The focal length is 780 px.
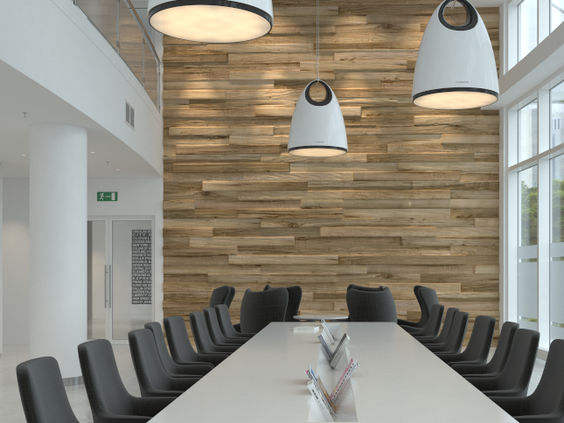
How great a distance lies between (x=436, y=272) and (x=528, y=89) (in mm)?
3575

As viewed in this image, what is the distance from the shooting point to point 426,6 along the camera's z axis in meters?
14.2

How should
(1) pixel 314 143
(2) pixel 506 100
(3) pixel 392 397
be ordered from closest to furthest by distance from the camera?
(3) pixel 392 397 < (1) pixel 314 143 < (2) pixel 506 100

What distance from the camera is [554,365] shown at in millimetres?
4140

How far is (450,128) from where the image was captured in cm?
1405

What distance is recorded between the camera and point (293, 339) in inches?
272

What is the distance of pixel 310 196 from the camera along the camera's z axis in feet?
46.6

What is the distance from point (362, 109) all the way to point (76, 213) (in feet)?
21.3

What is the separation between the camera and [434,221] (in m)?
14.0

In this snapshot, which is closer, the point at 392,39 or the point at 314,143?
the point at 314,143

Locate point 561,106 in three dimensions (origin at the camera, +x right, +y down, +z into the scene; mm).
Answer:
(4195, -1581, 11552)

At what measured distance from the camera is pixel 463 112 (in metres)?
14.1

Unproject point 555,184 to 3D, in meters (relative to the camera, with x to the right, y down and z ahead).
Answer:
(4.19, -0.41, 11.72)

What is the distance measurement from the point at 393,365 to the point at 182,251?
9.78 m

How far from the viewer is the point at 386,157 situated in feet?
46.3

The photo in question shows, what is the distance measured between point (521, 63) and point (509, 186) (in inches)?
100

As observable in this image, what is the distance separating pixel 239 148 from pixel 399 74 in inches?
126

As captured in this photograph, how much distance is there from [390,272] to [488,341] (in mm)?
7811

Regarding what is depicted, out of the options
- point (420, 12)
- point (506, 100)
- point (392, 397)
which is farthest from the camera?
point (420, 12)

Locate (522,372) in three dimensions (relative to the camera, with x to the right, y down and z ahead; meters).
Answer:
(1.48, 0.99, 4.63)

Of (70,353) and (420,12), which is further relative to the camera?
(420,12)

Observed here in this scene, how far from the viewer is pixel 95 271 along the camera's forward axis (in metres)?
14.7

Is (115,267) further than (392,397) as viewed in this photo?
Yes
